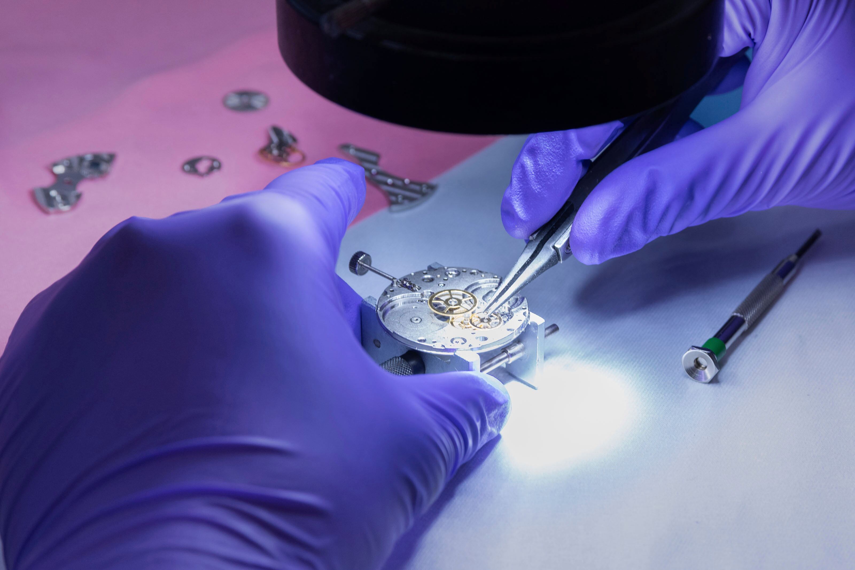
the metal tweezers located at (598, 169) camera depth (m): 0.294
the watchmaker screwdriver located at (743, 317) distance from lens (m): 0.287
